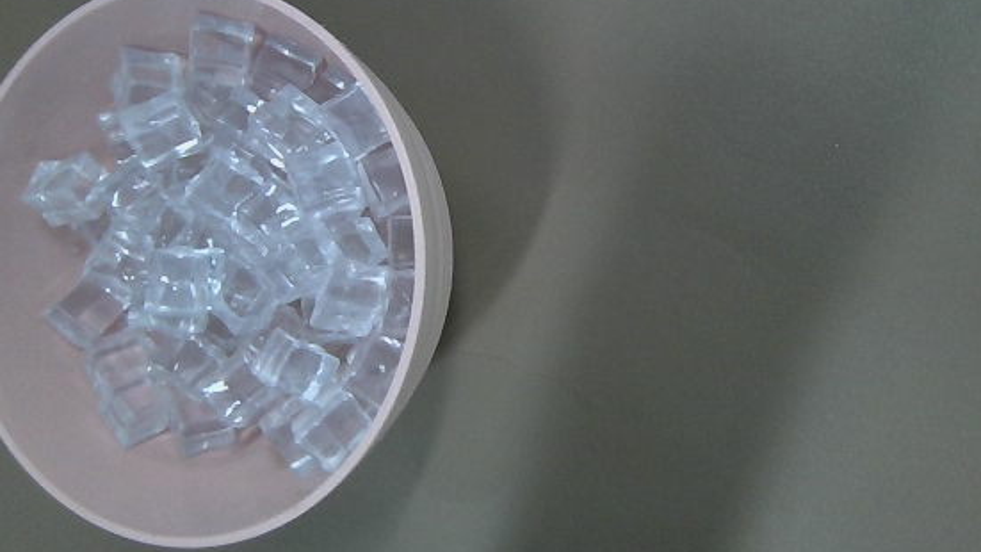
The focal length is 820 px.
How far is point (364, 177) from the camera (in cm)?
30.5
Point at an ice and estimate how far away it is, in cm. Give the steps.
Position in the image: (61, 184)
Edges: (26, 200), (97, 184)
Span in the image = sqrt((97 - 26)^2 + (200 - 184)^2) = 73 px
Physical span: about 2.8 cm
Distance = focal length * physical span / span in the image = 820 * 2.8 / 73 = 31.5 cm
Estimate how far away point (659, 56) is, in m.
0.338
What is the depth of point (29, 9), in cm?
43.0
